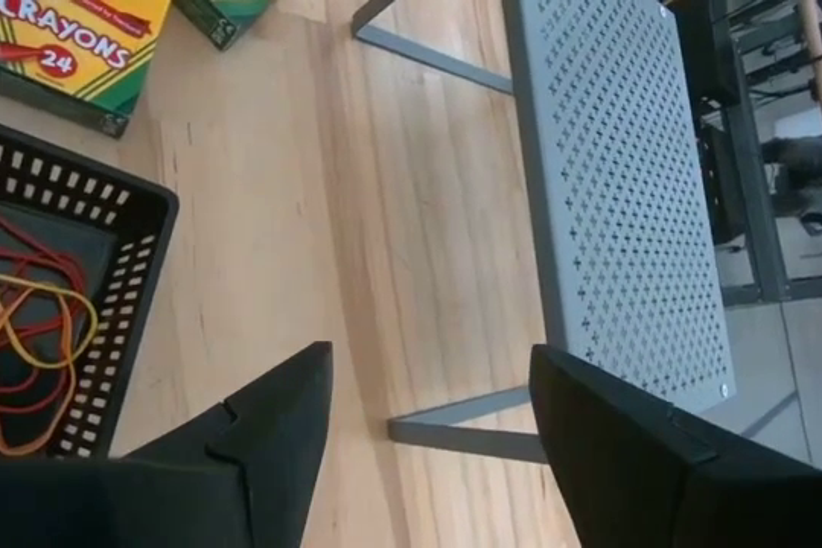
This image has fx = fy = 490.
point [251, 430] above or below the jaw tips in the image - below
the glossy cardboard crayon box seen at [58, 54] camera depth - 23.5 centimetres
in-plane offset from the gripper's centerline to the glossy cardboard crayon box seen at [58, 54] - 17.5 centimetres left / 7.5 centimetres up
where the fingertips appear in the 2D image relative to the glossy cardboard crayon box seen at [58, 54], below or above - below
